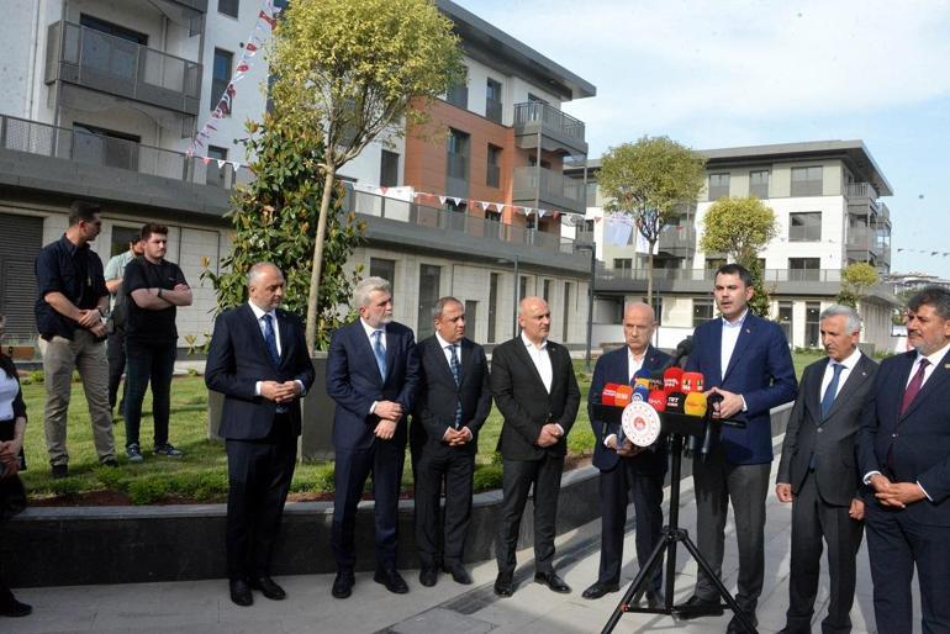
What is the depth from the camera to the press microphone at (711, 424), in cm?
358.0
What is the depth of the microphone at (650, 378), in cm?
355.0
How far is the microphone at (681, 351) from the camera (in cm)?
350.0
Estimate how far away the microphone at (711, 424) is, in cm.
358.0
